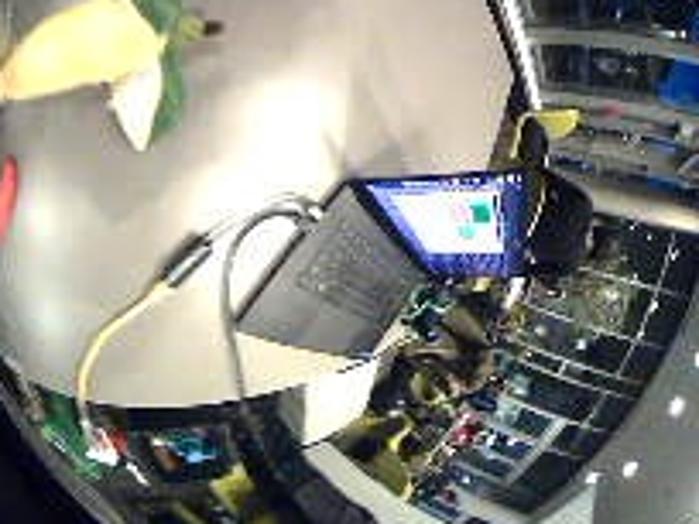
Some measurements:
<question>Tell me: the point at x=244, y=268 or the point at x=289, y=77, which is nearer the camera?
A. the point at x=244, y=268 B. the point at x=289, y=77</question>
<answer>B</answer>
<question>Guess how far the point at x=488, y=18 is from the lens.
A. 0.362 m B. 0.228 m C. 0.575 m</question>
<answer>A</answer>
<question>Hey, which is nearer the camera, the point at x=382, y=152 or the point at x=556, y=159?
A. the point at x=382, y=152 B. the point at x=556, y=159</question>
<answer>A</answer>
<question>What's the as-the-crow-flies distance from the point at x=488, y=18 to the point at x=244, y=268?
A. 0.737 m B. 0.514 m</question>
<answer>A</answer>
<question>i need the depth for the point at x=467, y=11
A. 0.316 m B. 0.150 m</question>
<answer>A</answer>
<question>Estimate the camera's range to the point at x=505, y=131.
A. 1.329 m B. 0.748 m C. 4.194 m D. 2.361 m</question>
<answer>D</answer>
